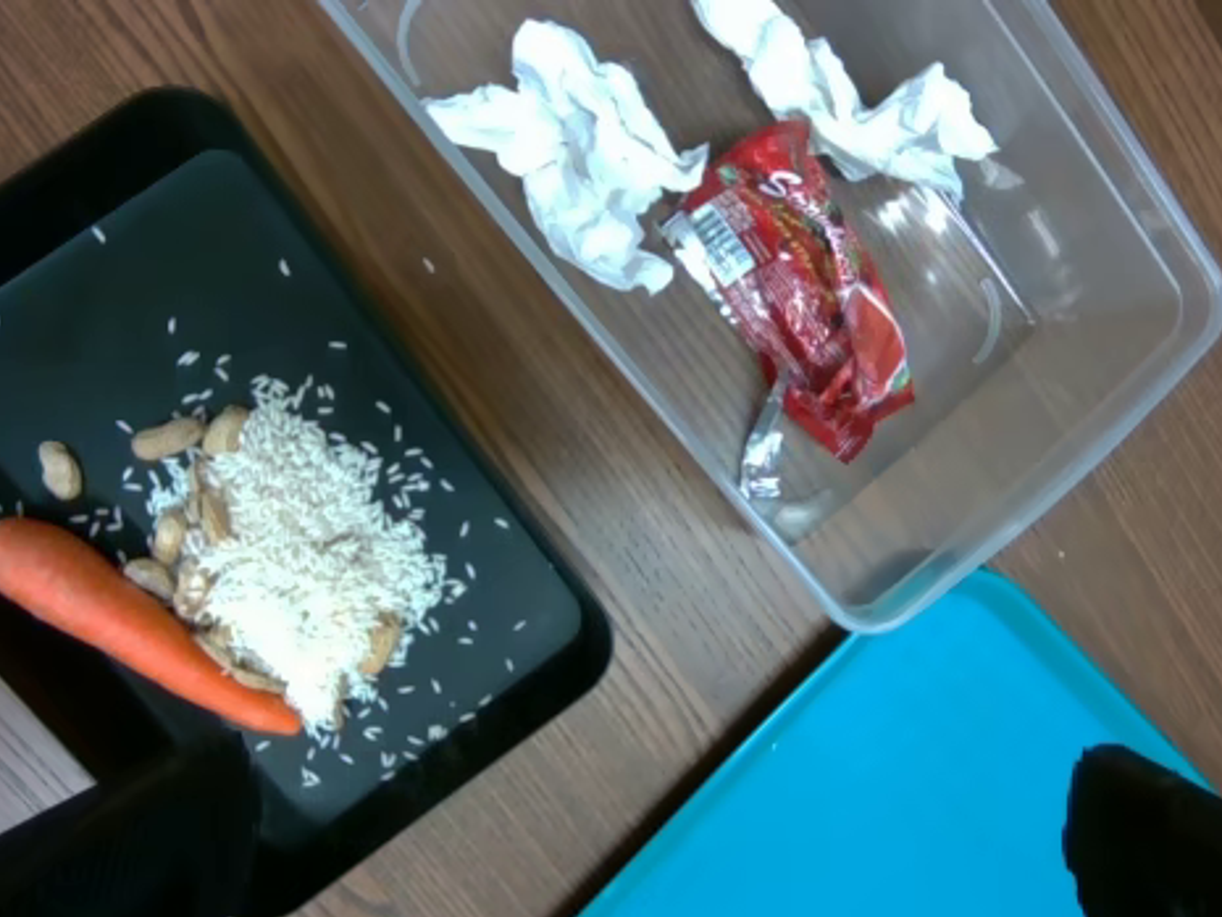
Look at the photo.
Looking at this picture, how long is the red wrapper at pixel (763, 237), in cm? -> 12.7
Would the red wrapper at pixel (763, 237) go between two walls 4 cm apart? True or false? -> false
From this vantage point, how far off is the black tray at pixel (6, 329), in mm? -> 323
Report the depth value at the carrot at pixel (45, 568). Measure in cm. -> 30.8
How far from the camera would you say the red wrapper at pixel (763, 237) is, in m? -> 0.346
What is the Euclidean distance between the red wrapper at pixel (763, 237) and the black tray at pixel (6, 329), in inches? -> 11.6
